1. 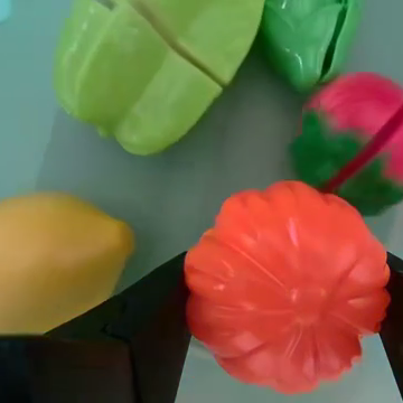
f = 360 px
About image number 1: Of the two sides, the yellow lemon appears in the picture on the left.
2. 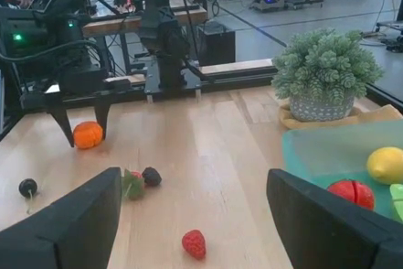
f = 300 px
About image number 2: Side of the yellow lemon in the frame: right.
